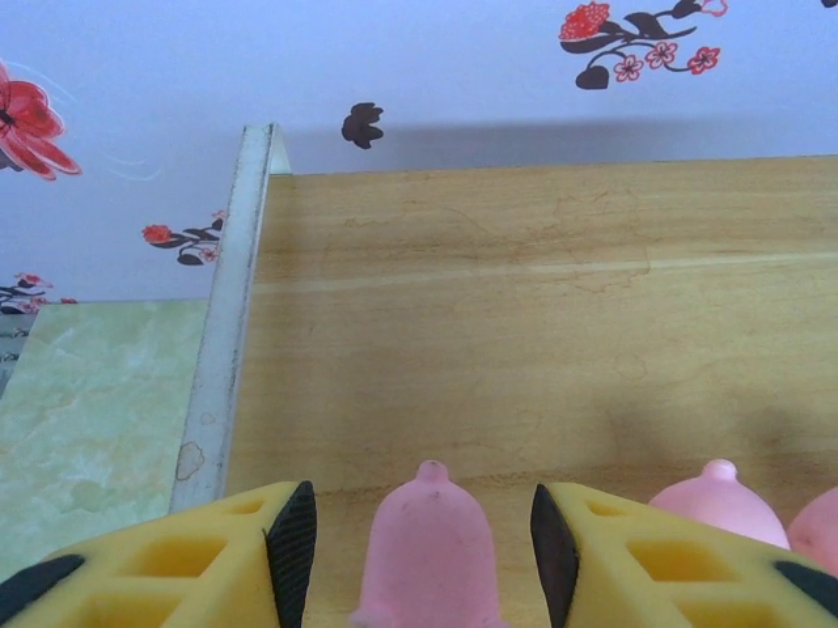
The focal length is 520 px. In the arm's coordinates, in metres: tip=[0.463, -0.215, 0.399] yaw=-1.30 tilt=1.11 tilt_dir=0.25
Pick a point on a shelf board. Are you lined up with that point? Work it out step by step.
Shelf board: pixel (550, 302)
Going straight down, the gripper lands at: (424, 474)
Error right in the image ≈ 0.043 m
Error up in the image ≈ 0.072 m
Image right, in the arm's axes = (cos(yaw), sin(yaw)) = (cos(-1.30), sin(-1.30)) = (0.267, -0.964)
Image up, in the arm's axes = (-sin(yaw), cos(yaw)) = (0.964, 0.267)
Move = error right × image right + error up × image up = 0.043 × (0.267, -0.964) + 0.072 × (0.964, 0.267) = (0.081, -0.022) m
Target = tip + move = (0.463, -0.215) + (0.081, -0.022) = (0.544, -0.237) m
Length of the move = √(0.081² + (-0.022)²) = 0.084 m
Lined up (within 0.02 m)? 0.084 ≥ 0.02, so no
